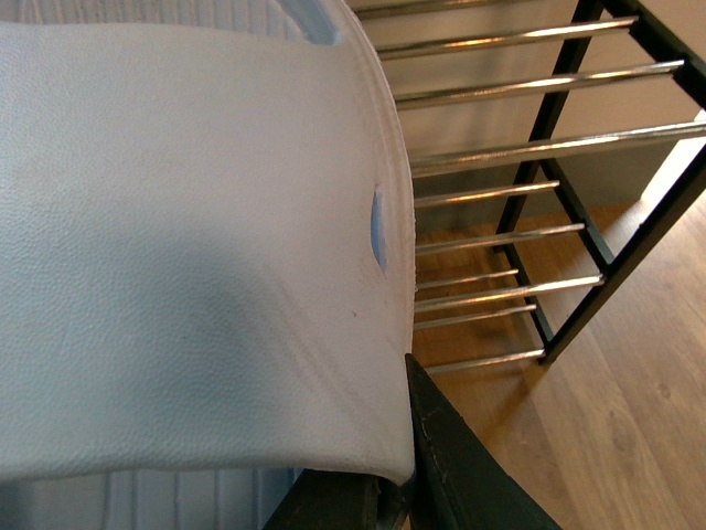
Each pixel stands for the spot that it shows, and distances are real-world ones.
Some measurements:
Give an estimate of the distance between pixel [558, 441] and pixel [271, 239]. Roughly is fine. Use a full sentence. Taking depth into account, pixel [558, 441] and pixel [271, 239] are 60 centimetres apart.
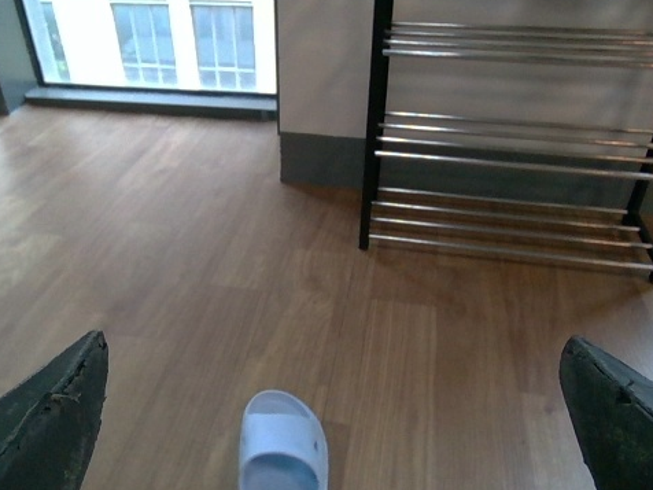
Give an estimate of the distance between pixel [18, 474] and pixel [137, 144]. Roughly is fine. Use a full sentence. Taking depth into account, pixel [18, 474] and pixel [137, 144] are 143 centimetres apart.
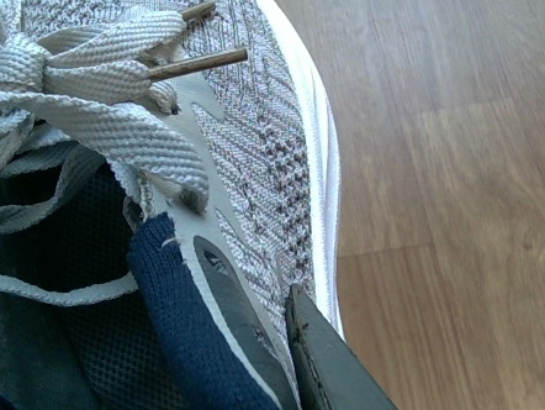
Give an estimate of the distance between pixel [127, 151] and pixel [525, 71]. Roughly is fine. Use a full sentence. Taking depth into account, pixel [127, 151] and pixel [525, 71] are 57 centimetres apart.
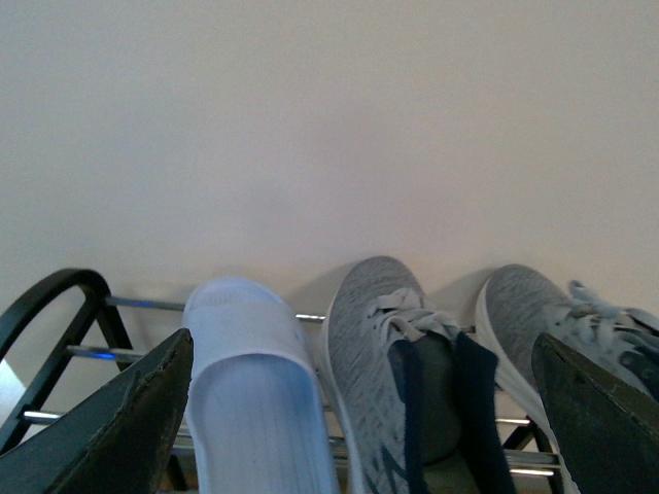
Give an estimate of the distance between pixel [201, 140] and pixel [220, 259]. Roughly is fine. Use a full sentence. Taking depth into account, pixel [201, 140] and pixel [220, 259] are 12 centimetres apart.
